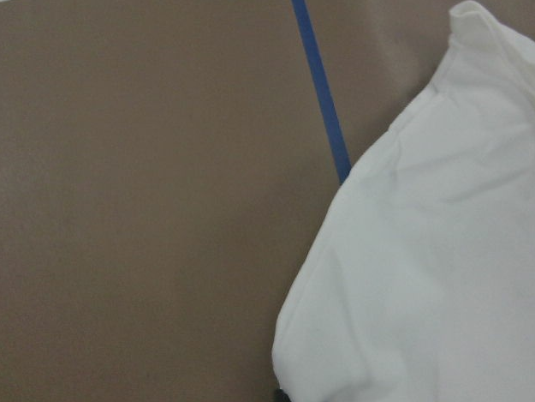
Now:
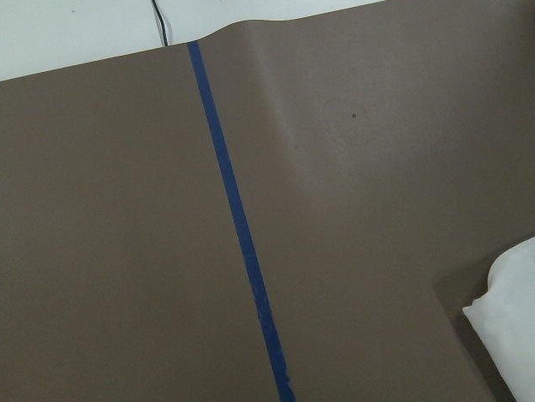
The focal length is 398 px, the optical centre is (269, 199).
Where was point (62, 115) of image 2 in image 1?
[149, 19]
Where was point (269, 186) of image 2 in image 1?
[366, 91]
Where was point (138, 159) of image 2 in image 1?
[223, 62]
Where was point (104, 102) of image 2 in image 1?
[192, 7]
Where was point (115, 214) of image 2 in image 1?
[197, 114]
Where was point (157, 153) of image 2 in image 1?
[243, 56]
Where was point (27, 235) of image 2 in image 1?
[108, 131]
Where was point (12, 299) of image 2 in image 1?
[89, 191]
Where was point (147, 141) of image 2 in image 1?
[234, 44]
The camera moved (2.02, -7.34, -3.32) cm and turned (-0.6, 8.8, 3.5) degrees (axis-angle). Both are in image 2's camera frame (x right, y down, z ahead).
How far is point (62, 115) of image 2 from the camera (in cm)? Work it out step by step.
Same point in image 1: (149, 19)
Lens distortion: small
Without the rotation = (149, 19) rotated by (0.6, -8.8, -3.5) degrees = (66, 12)
Parallax in y = 12 - 115 = -103 px
Pixels from centre = 12 - 199 = -187 px
Depth = (focal length * move down - pixels from centre * move ahead) / parallax = (398 * (-7.34) - (-187) * (-3.32)) / (-103) = (-2921.32 - 620.84) / (-103) = -3542.16 / (-103) = 34.4 cm
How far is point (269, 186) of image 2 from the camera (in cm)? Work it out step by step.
Same point in image 1: (366, 91)
Lens distortion: small
Without the rotation = (366, 91) rotated by (0.6, -8.8, -3.5) degrees = (297, 85)
Parallax in y = 85 - 186 = -101 px
Pixels from centre = 85 - 199 = -114 px
Depth = (focal length * move down - pixels from centre * move ahead) / parallax = (398 * (-7.34) - (-114) * (-3.32)) / (-101) = (-2921.32 - 378.48) / (-101) = -3299.8 / (-101) = 32.7 cm
